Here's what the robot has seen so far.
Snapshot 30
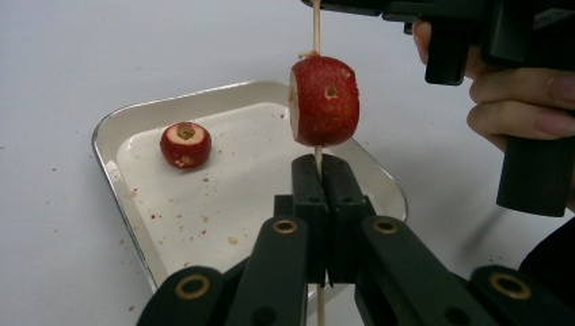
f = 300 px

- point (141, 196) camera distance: 0.161 metres
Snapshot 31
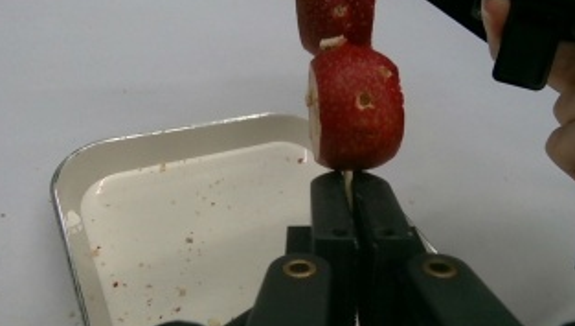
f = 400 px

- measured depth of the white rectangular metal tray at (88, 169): 0.197 metres
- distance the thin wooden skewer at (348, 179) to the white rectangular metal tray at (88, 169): 0.147 metres
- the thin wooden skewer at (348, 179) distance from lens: 0.101 metres
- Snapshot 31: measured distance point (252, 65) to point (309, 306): 0.283 metres
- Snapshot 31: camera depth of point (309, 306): 0.061 metres
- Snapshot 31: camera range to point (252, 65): 0.324 metres
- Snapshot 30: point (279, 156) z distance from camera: 0.206 metres
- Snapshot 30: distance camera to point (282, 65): 0.296 metres
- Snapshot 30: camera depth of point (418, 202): 0.213 metres
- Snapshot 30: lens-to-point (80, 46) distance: 0.239 metres
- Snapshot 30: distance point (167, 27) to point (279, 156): 0.193 metres
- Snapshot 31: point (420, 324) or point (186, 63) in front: Point (420, 324)
